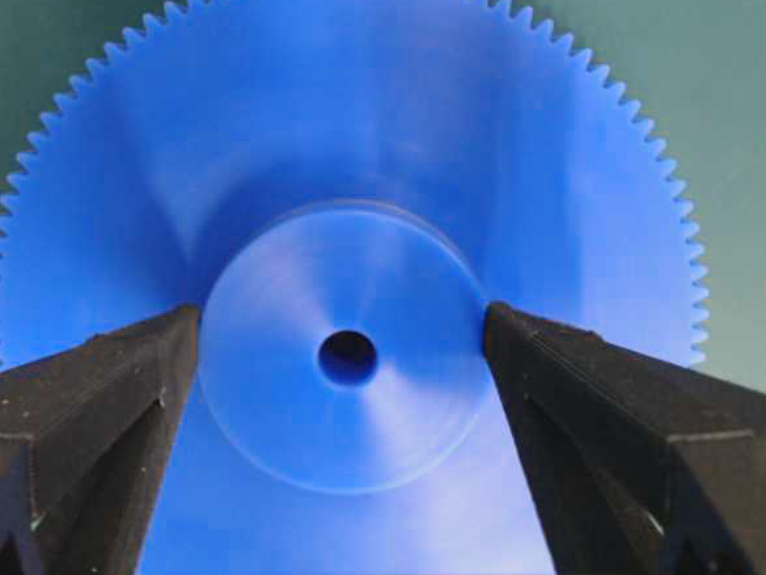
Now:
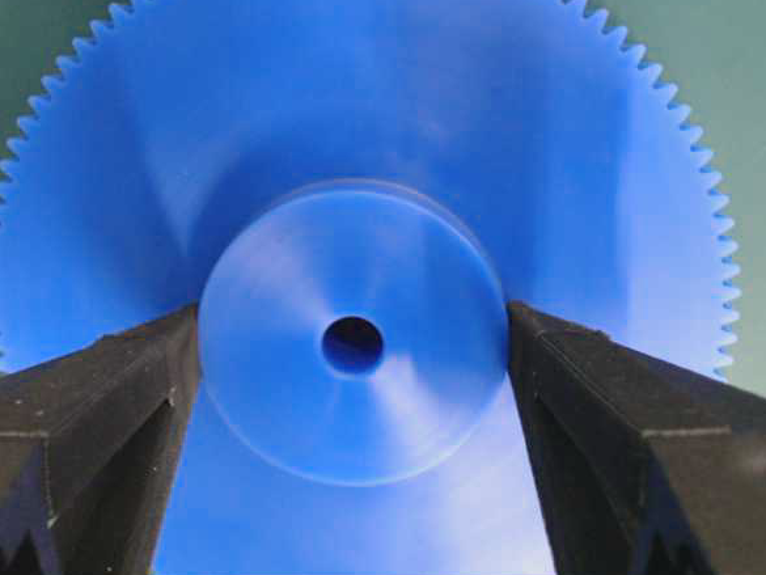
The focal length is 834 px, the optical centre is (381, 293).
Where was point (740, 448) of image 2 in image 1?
on the gripper
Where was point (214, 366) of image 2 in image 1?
[209, 373]
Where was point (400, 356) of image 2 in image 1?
[393, 368]
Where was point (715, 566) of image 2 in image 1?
on the gripper
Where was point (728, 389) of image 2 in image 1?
on the gripper
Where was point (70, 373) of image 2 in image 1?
on the gripper
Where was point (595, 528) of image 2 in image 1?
on the gripper
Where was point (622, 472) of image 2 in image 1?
on the gripper
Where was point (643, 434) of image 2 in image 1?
on the gripper
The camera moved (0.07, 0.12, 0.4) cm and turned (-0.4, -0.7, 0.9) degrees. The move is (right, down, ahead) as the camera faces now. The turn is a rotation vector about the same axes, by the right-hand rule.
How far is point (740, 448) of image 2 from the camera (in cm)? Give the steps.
Match in image 1: it moves with the camera, so can't triangulate
Depth by eye ≈ 9.2 cm
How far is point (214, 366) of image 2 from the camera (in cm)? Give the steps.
Match in image 1: (209, 373)
Lens distortion: small
Corrected for the turn = (209, 373) rotated by (0.4, 0.7, -0.9) degrees = (221, 370)
Shift in x = 221 − 214 = 7 px, too small to triangulate
Depth by eye ≈ 16.4 cm
